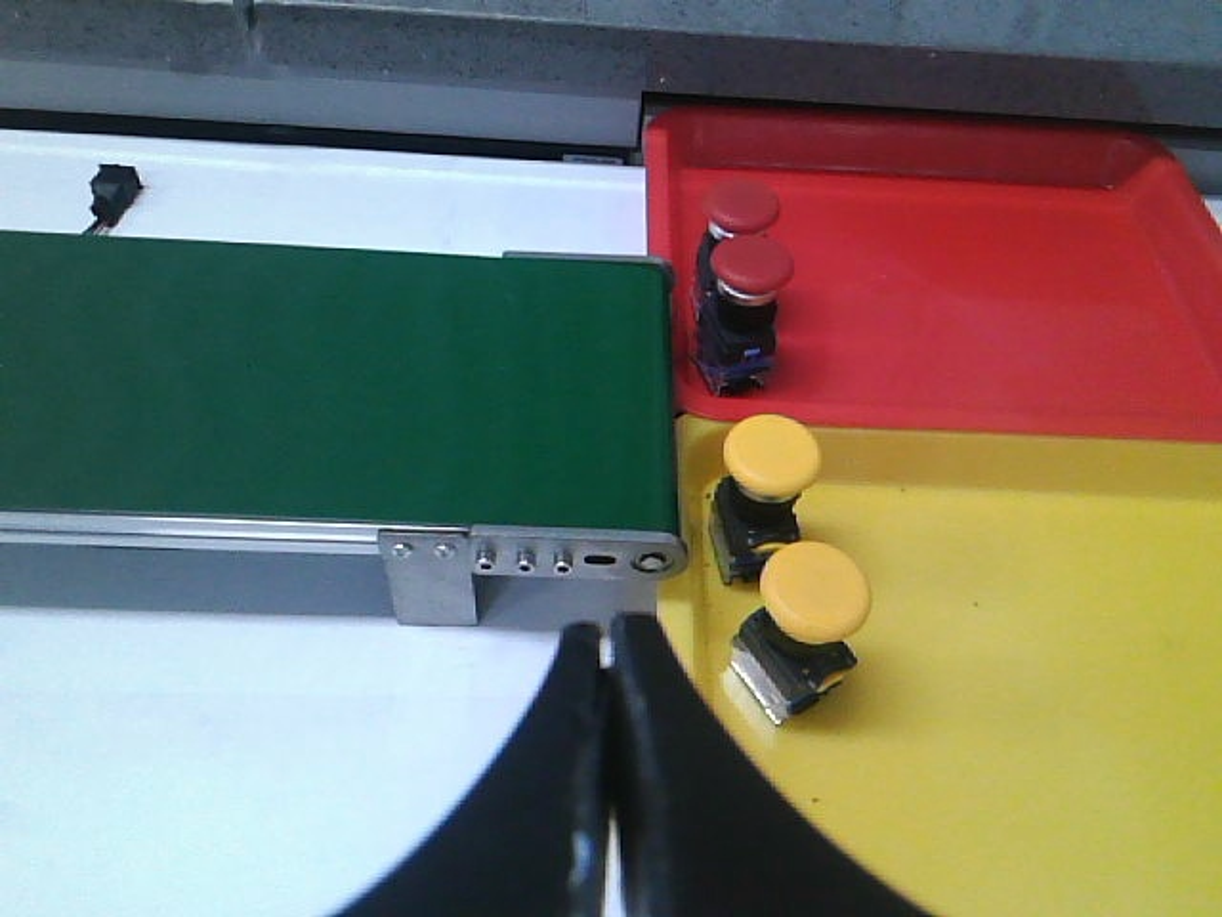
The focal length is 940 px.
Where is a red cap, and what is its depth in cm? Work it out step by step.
Position in the image: (739, 205)
Endpoints: (705, 207), (778, 207)
Span in the image = 778 − 705 = 73 px
Actual span ≈ 3.4 cm
Depth = focal length × actual span ÷ span in the image = 940 × 3.4 ÷ 73 = 43.8 cm
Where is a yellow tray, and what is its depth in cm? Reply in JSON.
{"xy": [1016, 753], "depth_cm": 36.4}
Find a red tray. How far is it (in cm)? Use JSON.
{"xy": [1016, 277], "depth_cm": 53.8}
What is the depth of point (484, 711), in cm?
37.1
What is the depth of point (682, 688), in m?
0.094
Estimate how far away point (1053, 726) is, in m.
0.371
